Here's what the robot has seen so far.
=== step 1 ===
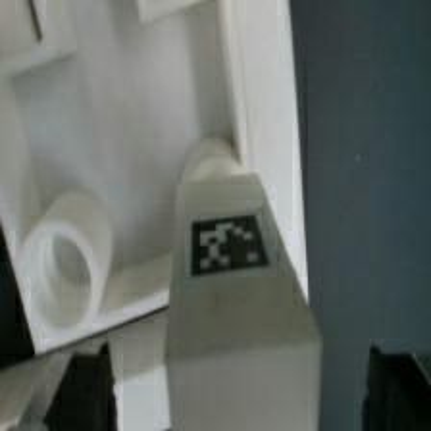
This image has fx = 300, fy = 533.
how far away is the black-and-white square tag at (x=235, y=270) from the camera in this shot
8.1 centimeters.
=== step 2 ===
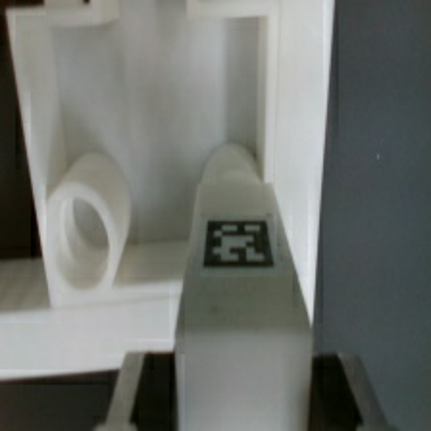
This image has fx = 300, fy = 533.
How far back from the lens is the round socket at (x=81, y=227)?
16.2 centimeters.
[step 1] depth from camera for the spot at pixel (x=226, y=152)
14.3 centimeters.
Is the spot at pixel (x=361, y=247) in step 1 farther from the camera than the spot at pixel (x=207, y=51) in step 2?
Yes.
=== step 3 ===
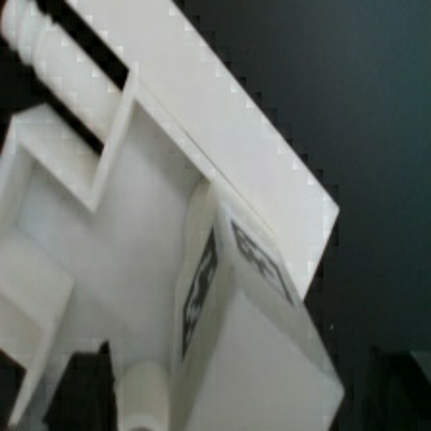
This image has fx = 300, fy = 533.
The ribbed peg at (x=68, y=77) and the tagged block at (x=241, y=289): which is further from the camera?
The ribbed peg.
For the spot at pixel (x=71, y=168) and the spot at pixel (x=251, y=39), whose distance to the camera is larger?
The spot at pixel (x=251, y=39).
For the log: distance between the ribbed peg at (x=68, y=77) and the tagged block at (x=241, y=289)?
9.8 centimeters.
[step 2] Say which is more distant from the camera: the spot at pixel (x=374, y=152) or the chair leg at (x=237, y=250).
The spot at pixel (x=374, y=152).
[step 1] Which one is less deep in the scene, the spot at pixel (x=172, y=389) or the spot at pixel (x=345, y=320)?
The spot at pixel (x=172, y=389).
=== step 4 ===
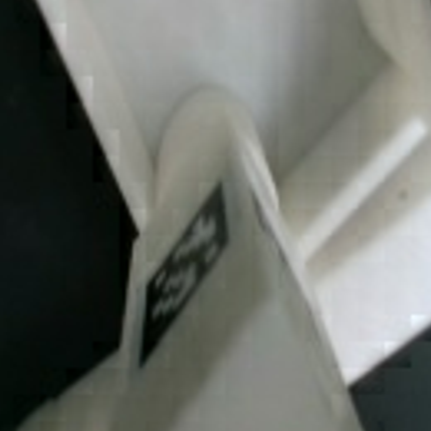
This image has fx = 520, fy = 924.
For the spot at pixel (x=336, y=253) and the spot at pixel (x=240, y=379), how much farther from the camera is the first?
7.1 centimeters.
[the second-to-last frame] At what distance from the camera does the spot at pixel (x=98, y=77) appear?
12.8 centimeters.
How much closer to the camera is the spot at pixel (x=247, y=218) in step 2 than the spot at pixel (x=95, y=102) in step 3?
3.3 centimeters.
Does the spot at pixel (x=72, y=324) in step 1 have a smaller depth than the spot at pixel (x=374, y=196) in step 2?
Yes.
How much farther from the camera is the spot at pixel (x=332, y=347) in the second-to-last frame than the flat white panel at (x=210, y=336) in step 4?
10.4 centimeters.
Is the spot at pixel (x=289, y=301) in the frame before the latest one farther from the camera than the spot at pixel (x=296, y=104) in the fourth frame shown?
No.
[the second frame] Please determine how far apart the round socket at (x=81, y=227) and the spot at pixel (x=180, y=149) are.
5.8 centimeters.
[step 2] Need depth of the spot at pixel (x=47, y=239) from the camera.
14.2 centimeters.
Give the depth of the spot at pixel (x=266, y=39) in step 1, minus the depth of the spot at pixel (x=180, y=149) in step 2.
-3.7 centimeters.
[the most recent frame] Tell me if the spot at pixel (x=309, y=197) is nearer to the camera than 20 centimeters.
Yes.
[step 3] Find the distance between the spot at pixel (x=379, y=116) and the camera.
16.1 centimeters.
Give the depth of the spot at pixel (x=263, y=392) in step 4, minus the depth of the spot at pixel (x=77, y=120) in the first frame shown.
-7.5 centimeters.
